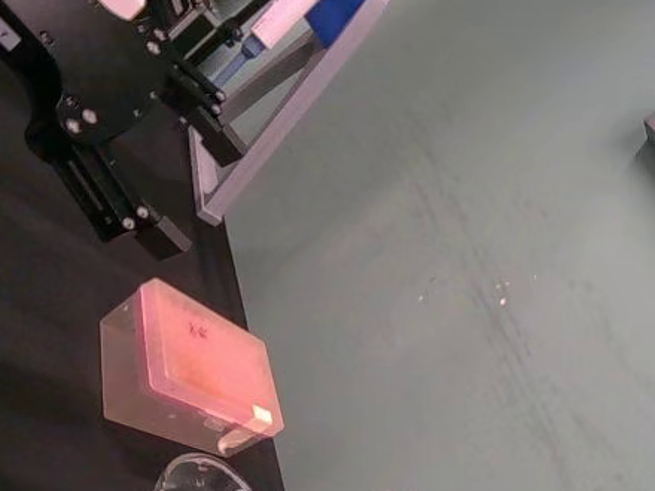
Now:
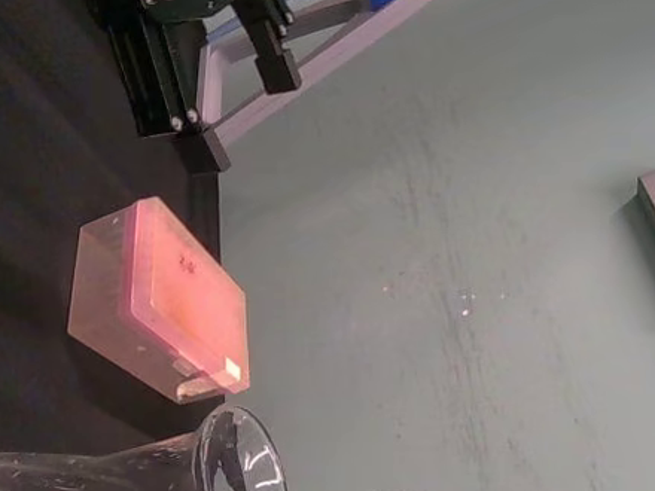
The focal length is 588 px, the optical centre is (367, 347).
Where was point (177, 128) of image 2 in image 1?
[131, 227]
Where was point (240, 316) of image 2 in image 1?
[262, 364]
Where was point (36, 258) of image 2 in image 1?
[63, 360]
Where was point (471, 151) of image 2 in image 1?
[471, 143]
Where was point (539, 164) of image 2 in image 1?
[541, 137]
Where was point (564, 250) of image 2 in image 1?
[586, 214]
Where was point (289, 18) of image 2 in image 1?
[220, 96]
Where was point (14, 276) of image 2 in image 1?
[45, 380]
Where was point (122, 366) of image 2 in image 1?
[162, 436]
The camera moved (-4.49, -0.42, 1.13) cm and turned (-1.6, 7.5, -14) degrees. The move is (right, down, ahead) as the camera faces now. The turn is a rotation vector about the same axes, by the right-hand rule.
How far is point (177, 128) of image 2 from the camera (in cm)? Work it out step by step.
Same point in image 1: (131, 227)
Lens distortion: small
With the camera's turn undone = (131, 227) rotated by (1.6, -7.5, 14) degrees = (76, 135)
Disparity in x = 76 - 177 = -101 px
Pixels from centre = 76 - 367 = -291 px
Depth = (focal length * move right - pixels from centre * move ahead) / disparity = (588 * (-4.49) - (-291) * 1.13) / (-101) = (-2640.12 - (-328.83)) / (-101) = -2311.29 / (-101) = 22.9 cm
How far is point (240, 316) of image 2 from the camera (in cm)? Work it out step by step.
Same point in image 1: (262, 364)
Lens distortion: small
With the camera's turn undone = (262, 364) rotated by (1.6, -7.5, 14) degrees = (182, 312)
Disparity in x = 182 - 240 = -58 px
Pixels from centre = 182 - 367 = -185 px
Depth = (focal length * move right - pixels from centre * move ahead) / disparity = (588 * (-4.49) - (-185) * 1.13) / (-58) = (-2640.12 - (-209.05)) / (-58) = -2431.07 / (-58) = 41.9 cm
